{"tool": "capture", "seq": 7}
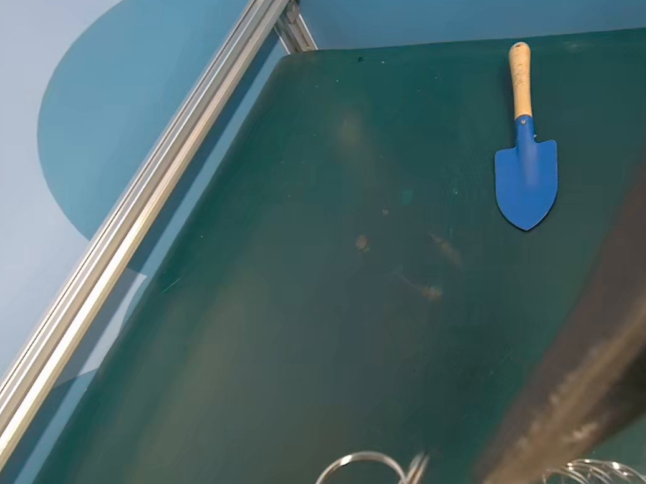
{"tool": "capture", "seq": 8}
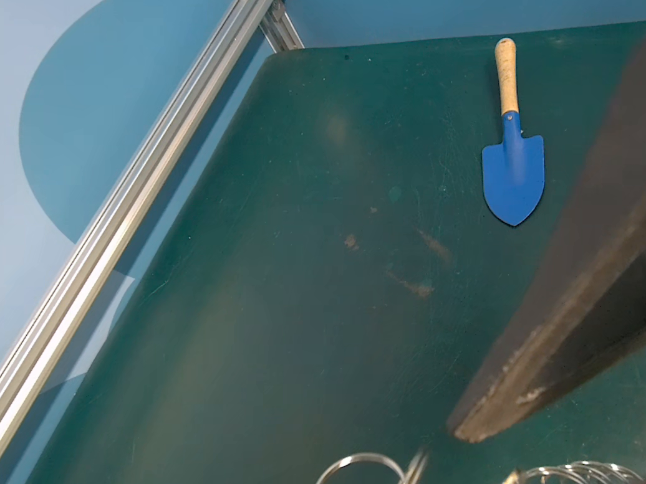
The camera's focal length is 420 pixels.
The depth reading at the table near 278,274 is 19.0 in.
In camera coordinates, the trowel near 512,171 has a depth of 15.5 in.
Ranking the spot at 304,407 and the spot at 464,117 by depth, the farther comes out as the spot at 464,117.
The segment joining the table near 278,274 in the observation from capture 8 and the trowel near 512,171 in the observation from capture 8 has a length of 10.5 in.
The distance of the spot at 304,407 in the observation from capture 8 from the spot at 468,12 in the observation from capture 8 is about 19.2 in.
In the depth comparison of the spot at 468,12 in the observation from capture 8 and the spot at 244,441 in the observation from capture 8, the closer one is the spot at 244,441 in the observation from capture 8.
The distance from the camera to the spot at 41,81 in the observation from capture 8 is 19.8 in.
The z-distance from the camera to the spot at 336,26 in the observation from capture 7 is 26.3 in.
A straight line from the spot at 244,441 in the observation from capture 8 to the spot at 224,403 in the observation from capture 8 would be 1.8 in long.
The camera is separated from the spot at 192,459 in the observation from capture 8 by 16.3 in.
